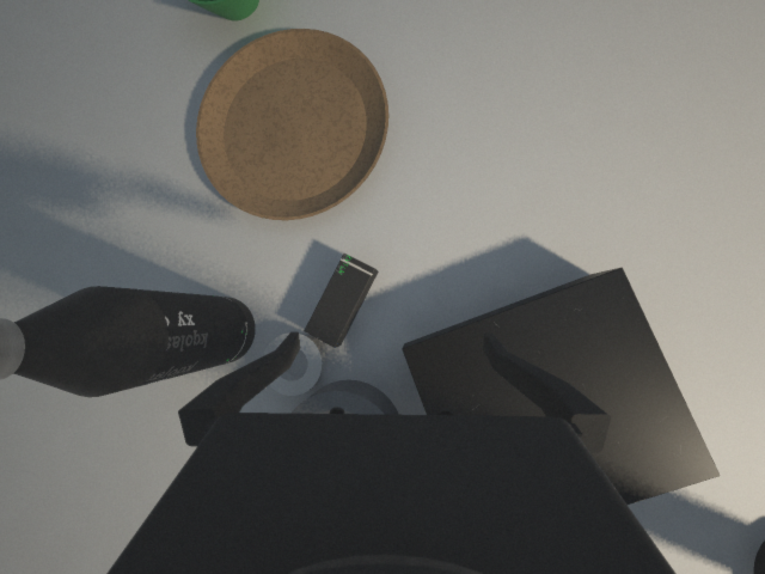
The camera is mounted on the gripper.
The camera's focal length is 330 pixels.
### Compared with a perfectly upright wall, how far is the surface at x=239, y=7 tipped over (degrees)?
Roughly 29°.

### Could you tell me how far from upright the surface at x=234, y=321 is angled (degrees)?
Roughly 0°.

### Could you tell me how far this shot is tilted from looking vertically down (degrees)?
Roughly 8°.

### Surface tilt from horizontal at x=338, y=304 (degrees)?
Roughly 0°.

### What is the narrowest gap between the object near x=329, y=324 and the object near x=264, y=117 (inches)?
Roughly 2 inches.

